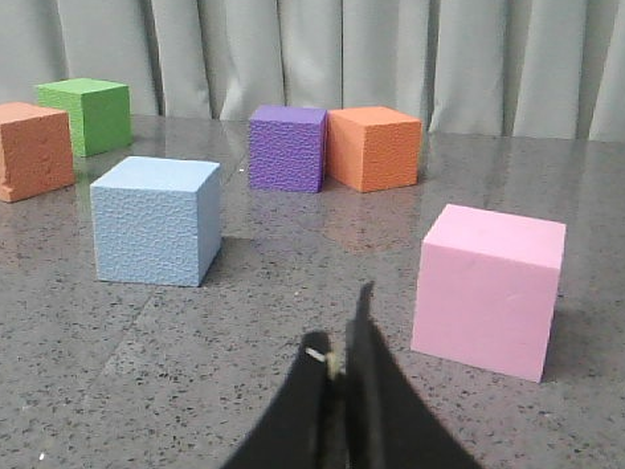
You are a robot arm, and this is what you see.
Is the pink cube seen at (489, 290) on the gripper's right or left side? Use a full sentence.
=> Measured against the claw, the pink cube seen at (489, 290) lies right.
In gripper-forward terms, how far away is the pink cube seen at (489, 290) from the tips? Use a full sentence.
=> The remaining forward travel before the fingers are even with the pink cube seen at (489, 290) is 16.9 cm.
